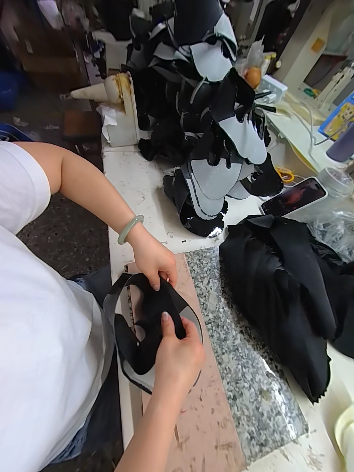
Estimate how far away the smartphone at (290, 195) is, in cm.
52.3
